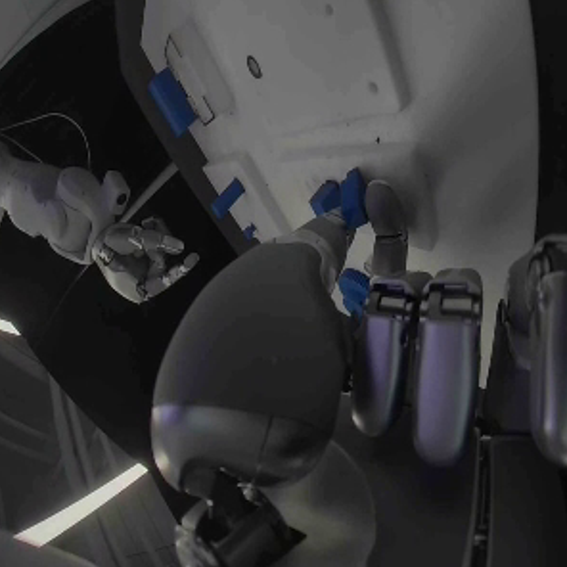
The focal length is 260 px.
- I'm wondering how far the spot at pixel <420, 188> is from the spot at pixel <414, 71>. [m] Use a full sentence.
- The direct distance between the spot at pixel <414, 71> and the spot at pixel <420, 188> works out to 0.05 metres.
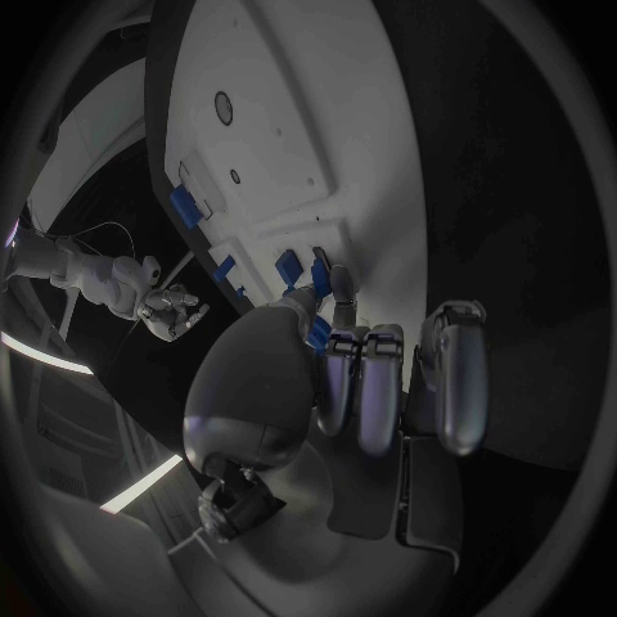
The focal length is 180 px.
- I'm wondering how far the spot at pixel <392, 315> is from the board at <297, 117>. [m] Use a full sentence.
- The direct distance between the board at <297, 117> and the spot at pixel <392, 315> works out to 0.14 metres.
